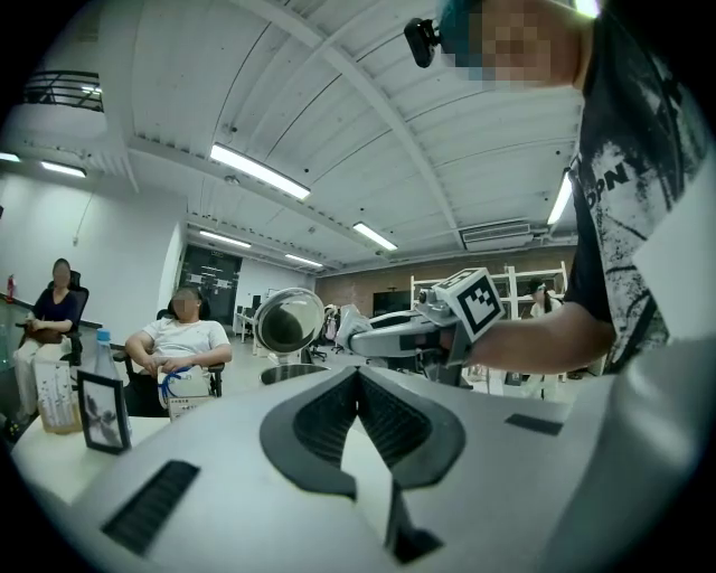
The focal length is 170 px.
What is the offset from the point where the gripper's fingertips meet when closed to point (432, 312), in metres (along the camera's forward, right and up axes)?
(0.095, 0.089, 0.018)

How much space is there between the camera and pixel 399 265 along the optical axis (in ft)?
14.805

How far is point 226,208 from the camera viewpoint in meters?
2.707

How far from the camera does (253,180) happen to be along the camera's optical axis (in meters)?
2.035

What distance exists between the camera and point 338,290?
5.477m

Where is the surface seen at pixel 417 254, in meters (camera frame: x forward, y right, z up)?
(4.419, 1.654, 0.851)

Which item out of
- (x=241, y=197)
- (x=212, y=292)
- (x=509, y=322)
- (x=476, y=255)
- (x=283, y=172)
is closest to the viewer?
(x=509, y=322)

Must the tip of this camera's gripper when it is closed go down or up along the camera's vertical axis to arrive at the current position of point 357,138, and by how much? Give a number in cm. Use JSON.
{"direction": "up", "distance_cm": 165.8}

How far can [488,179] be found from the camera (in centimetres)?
173.7

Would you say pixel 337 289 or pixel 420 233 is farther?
pixel 337 289

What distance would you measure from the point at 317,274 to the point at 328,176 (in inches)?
141.25

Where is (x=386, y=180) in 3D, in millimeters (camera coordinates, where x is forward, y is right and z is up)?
(2120, 409, 1470)

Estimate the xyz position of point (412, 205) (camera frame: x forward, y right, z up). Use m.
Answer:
(2.608, 0.924, 1.354)

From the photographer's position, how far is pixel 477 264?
3370mm

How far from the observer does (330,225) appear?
320.4 centimetres

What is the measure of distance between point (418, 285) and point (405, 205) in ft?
6.712

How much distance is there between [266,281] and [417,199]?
4.463 m

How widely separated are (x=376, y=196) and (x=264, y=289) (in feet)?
13.215

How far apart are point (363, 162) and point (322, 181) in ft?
2.201

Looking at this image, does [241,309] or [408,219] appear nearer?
[408,219]

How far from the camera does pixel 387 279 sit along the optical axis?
464.8cm

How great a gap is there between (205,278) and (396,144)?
19.044 ft

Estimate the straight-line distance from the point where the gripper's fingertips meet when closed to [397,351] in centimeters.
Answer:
9.1

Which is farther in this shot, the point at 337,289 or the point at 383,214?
the point at 337,289

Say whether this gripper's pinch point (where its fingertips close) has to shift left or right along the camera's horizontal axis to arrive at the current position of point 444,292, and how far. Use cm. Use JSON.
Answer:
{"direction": "right", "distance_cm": 9.7}

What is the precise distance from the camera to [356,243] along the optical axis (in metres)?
3.833

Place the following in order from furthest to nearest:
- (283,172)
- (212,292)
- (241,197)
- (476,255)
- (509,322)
(212,292)
(476,255)
(241,197)
(283,172)
(509,322)
